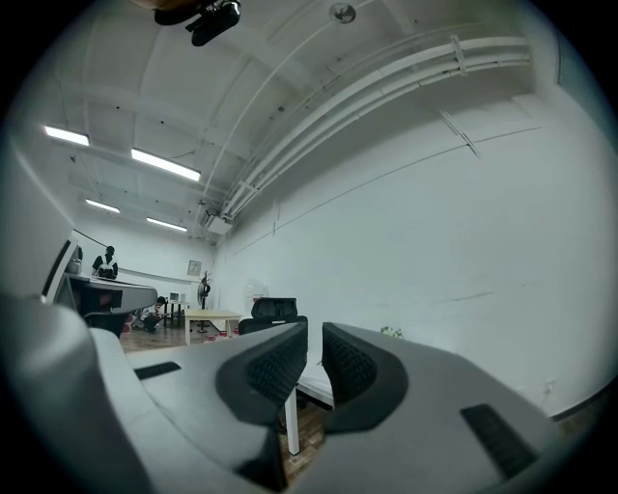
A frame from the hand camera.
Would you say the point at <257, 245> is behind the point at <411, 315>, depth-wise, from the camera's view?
Yep.
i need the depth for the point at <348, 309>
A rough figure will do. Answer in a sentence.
The range from the camera to the point at <348, 309> is 45 in.
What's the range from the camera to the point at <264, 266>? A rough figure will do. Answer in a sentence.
From the viewpoint of this photo, the point at <264, 266> is 90 in away.
